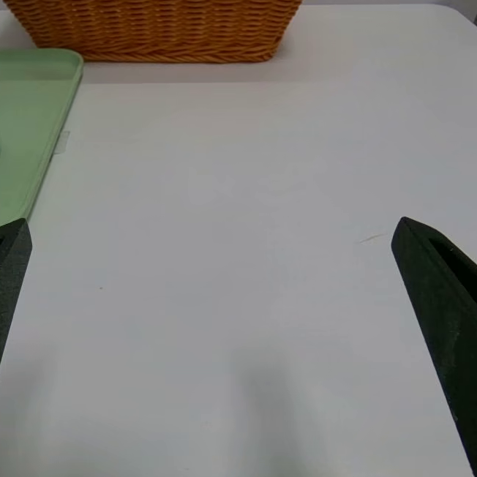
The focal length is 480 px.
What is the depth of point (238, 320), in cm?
22.9
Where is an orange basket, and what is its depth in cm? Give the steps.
Pixel: (144, 25)
Endpoints: (22, 25), (287, 25)
Size in pixels = 287 - 22 = 265 px
True size ≈ 23.4 cm
Depth = focal length × true size / size in pixels = 480 × 23.4 / 265 = 42.4 cm
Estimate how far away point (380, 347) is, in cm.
21.6
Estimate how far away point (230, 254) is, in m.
0.261
